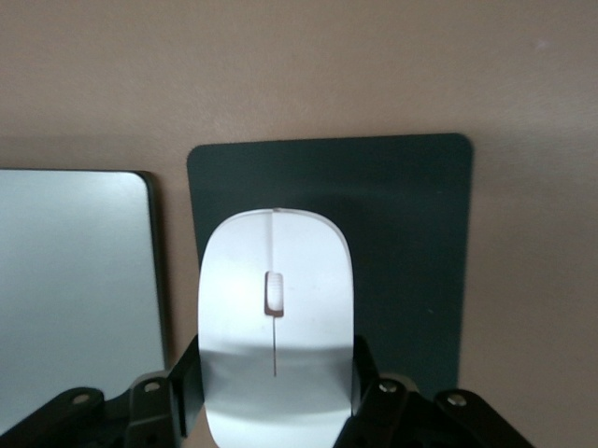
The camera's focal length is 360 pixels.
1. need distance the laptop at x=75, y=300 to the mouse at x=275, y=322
16.7 centimetres
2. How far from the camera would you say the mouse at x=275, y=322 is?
12.6 centimetres
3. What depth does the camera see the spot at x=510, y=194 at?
20.4 centimetres
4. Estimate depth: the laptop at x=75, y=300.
22.6 centimetres
